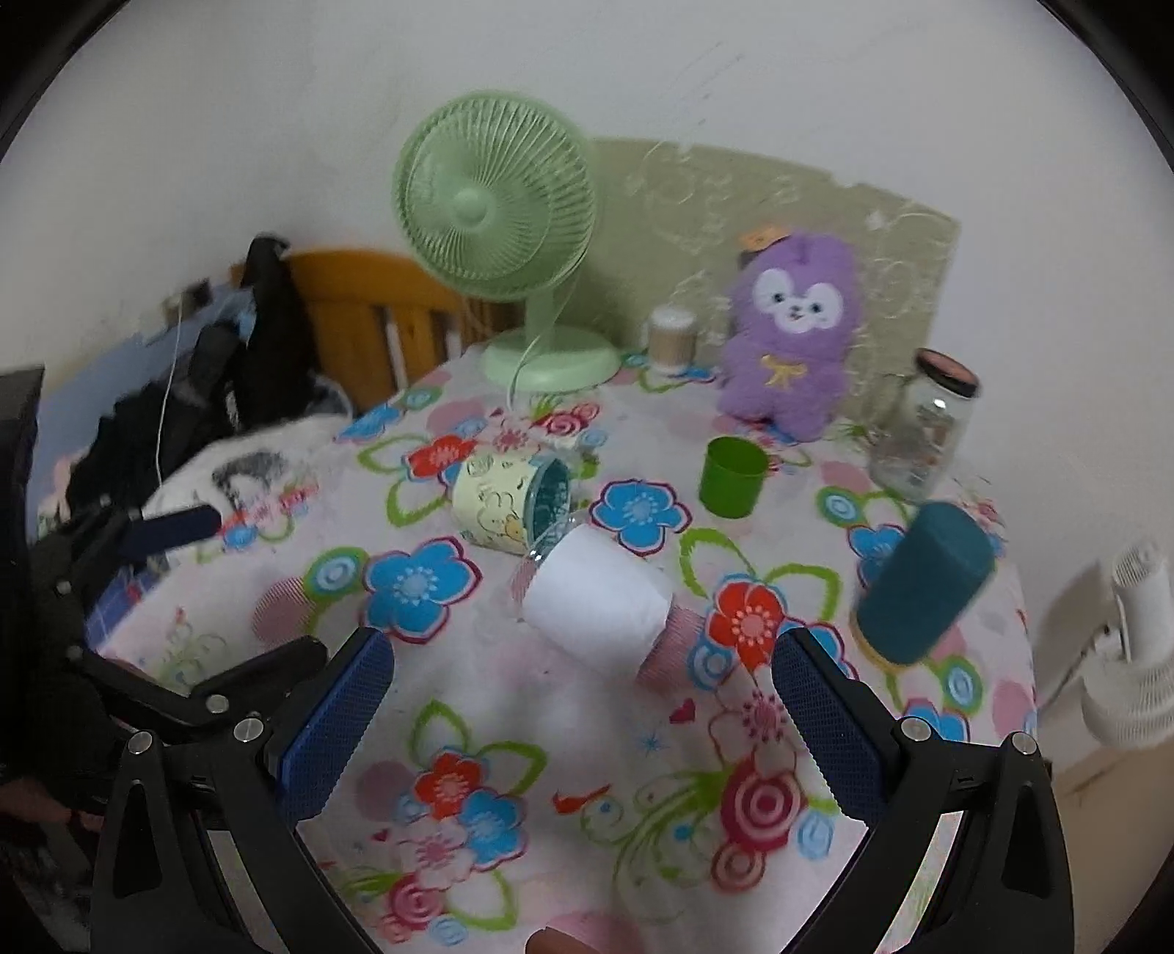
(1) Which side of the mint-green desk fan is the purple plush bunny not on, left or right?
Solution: left
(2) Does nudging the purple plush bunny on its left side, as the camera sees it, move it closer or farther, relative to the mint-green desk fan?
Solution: farther
